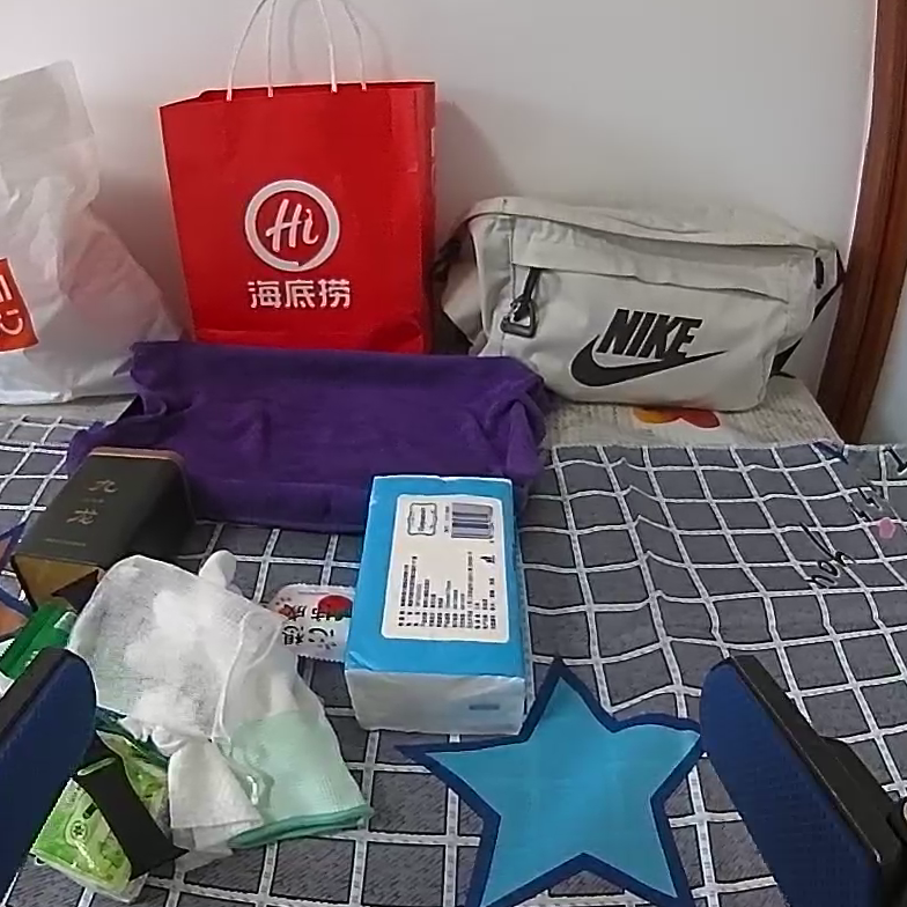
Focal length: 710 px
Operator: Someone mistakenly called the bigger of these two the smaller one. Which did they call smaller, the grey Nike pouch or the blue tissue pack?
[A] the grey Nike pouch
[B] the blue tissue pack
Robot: [A] the grey Nike pouch
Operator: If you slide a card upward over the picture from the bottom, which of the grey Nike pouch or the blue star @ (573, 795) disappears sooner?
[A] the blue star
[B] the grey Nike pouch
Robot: [A] the blue star
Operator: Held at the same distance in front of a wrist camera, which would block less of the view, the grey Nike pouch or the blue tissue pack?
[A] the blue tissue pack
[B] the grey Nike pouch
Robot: [A] the blue tissue pack
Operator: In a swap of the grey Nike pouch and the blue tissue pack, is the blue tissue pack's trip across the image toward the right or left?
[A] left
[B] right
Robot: [B] right
